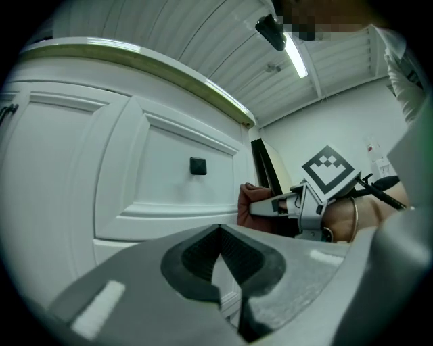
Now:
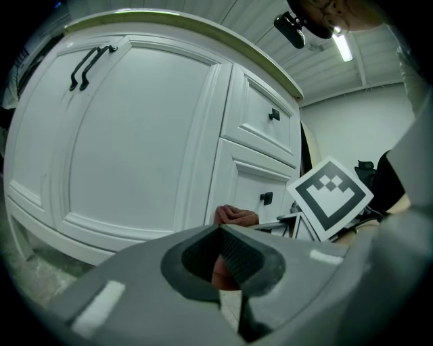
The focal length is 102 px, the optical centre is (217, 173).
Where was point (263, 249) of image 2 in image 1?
on the gripper
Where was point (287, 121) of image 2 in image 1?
[228, 164]
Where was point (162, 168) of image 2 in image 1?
out of view
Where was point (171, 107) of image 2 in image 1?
out of view
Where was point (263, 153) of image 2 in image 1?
hidden
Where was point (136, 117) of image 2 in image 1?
out of view
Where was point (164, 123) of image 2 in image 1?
out of view
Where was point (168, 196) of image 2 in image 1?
out of view
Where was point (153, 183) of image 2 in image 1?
out of view
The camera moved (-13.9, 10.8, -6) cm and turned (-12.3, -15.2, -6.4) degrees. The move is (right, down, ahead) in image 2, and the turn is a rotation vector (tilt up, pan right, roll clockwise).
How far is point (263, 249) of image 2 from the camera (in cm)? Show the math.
Same point in image 1: it moves with the camera, so can't triangulate
Estimated depth ≈ 5.6 cm
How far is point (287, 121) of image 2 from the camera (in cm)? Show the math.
Same point in image 1: (228, 164)
Lens distortion: too large to triangulate
Estimated depth ≈ 27.6 cm
